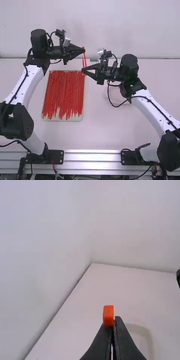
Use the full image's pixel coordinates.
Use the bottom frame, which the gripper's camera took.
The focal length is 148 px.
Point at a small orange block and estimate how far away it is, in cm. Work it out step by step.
Position in the image: (108, 315)
Edge pixels: (108, 305), (108, 325)
Apparent span = 325 − 305 = 20 px
Physical span ≈ 1.1 cm
Distance from the camera = focal length × physical span / apparent span = 148 × 1.1 / 20 = 8.1 cm
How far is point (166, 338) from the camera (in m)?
0.53
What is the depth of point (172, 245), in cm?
89.1
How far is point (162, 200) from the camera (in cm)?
78.6
